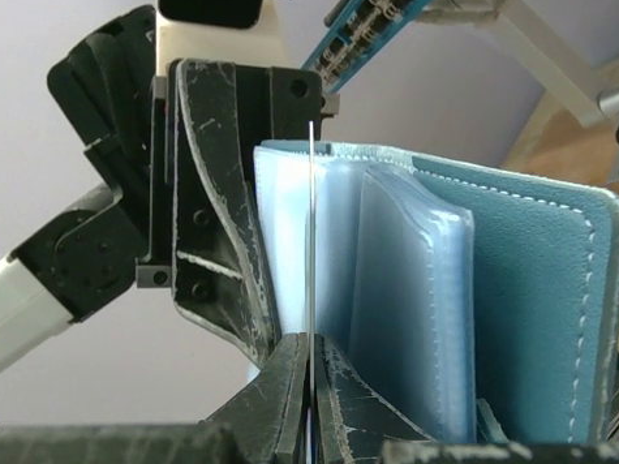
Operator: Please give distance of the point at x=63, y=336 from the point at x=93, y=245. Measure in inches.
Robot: The distance separating the point at x=63, y=336 and the point at x=93, y=245 is roughly 17.9 inches.
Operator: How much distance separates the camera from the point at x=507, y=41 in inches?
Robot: From the viewpoint of this photo, the point at x=507, y=41 is 19.9 inches away.
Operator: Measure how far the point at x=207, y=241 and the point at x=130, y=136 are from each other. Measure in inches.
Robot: The vector from the point at x=207, y=241 to the point at x=130, y=136 has a length of 4.2 inches.
